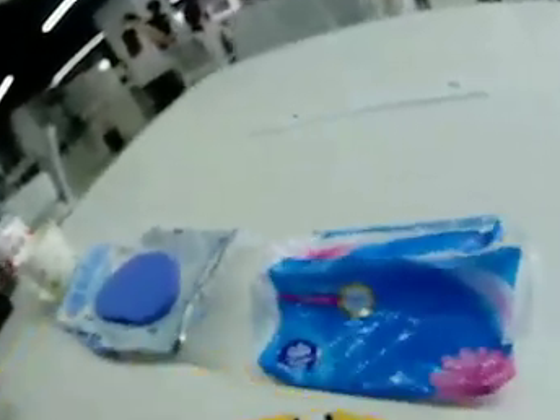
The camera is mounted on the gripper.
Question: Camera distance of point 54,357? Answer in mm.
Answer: Maybe 275 millimetres.

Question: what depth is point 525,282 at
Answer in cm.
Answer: Roughly 14.5 centimetres.

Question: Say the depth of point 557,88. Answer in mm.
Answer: About 262 millimetres.

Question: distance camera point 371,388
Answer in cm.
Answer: I'd say 13.8 centimetres.

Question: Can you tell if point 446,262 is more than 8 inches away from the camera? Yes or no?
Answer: No

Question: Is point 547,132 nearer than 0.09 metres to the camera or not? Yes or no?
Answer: No

